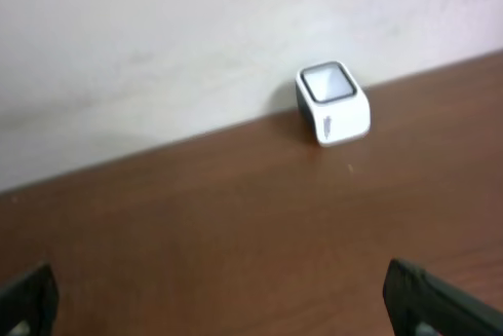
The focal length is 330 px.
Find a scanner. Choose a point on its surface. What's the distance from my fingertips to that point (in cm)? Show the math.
Where the fingertips would meet: at (219, 278), depth ~ 9.5 cm
Scanner: at (335, 102), depth ~ 51.7 cm
Ahead = object depth - fingertip depth = 51.7 - 9.5 = 42.2 cm
Right of the fingertips ~ 17.6 cm
Down from the fingertips ~ -12.5 cm
Distance = sqrt(ahead**2 + right**2 + down**2) = sqrt(42.2**2 + 17.6**2 + (-12.5)**2) = 47.4 cm
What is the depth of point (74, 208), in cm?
55.6
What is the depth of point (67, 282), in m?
0.438
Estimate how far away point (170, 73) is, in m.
0.572
